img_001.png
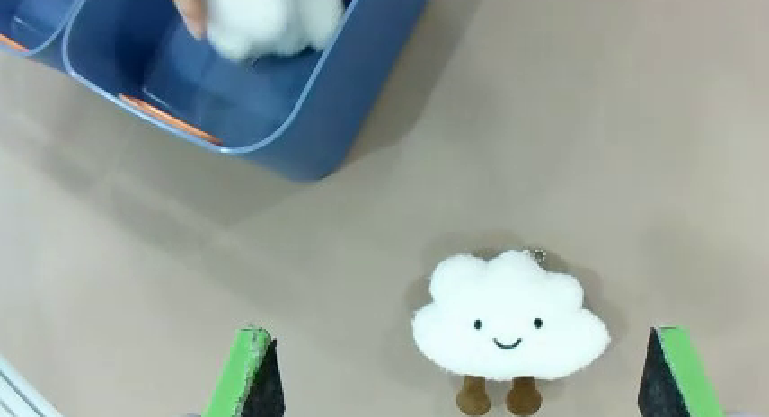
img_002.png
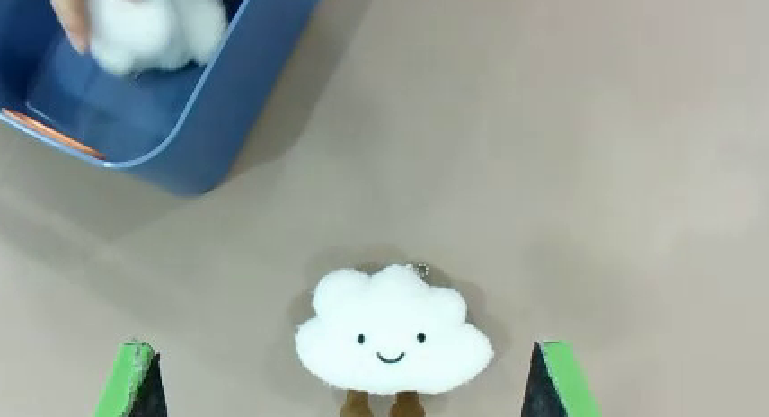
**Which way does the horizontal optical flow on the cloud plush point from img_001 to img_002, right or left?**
left

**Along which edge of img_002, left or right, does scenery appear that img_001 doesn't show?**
right

